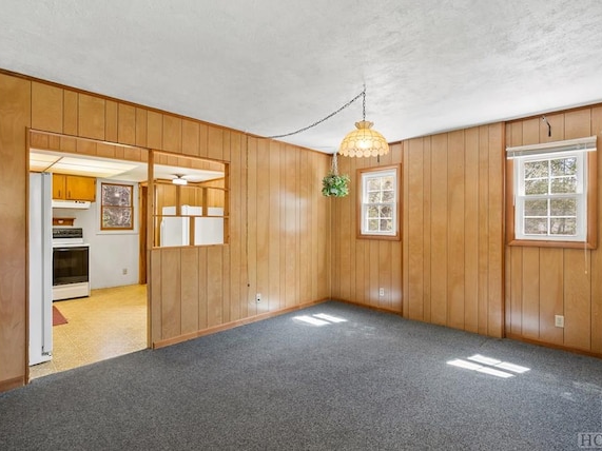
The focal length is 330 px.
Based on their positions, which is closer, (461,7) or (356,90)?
(461,7)

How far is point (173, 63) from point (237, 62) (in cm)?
49

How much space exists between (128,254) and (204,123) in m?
4.14

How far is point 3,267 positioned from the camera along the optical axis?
267 cm

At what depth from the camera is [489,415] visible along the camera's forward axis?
2239mm

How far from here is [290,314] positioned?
4795 mm

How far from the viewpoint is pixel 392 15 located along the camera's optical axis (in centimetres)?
187

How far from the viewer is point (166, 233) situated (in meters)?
5.83

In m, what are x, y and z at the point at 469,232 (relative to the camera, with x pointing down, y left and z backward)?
(0.09, -2.08, -4.01)

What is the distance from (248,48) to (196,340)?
3009 mm

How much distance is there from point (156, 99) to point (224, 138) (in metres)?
1.01

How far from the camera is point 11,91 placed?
105 inches

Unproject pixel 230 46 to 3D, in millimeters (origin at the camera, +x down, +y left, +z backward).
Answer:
(-1199, 472, -2229)

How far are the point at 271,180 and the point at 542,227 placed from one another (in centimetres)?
334

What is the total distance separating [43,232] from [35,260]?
0.27 meters

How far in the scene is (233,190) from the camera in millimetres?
4221

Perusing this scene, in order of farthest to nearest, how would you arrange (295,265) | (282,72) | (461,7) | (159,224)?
(159,224) → (295,265) → (282,72) → (461,7)

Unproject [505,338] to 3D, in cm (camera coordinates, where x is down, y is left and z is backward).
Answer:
(130, -235, -372)

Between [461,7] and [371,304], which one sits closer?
[461,7]

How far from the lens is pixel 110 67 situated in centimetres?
257

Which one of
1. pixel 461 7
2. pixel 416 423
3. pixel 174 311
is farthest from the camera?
pixel 174 311

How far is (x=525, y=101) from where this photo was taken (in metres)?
3.11
